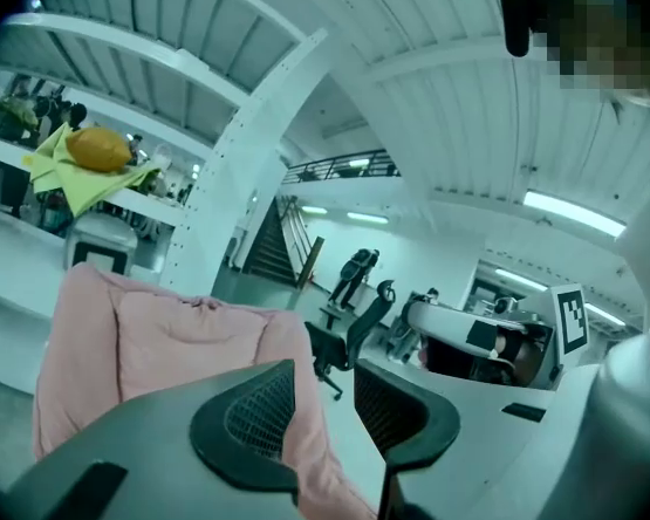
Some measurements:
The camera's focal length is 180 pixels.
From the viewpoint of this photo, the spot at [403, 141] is 72.4 inches away.
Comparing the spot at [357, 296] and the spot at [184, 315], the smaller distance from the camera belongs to the spot at [184, 315].
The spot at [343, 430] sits 39.4 inches from the camera.
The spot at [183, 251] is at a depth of 18.2 inches.
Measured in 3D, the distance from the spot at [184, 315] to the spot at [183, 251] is 9.5 inches.
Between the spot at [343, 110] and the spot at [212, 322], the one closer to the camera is the spot at [212, 322].
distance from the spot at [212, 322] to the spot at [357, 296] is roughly 146.2 inches
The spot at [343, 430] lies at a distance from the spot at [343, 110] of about 184.8 inches.
